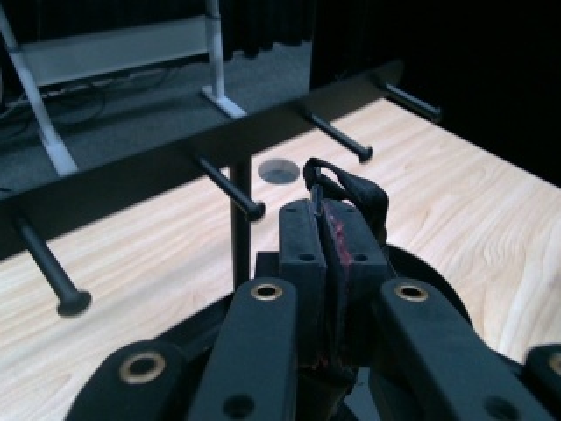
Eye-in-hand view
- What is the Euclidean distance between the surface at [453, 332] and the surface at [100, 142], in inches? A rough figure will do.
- About 65 in.
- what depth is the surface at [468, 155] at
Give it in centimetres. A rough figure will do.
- About 49 cm.
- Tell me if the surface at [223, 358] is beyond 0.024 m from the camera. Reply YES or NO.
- YES.
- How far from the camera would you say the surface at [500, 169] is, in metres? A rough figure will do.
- About 0.48 m.
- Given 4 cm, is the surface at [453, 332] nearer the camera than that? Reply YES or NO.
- NO.
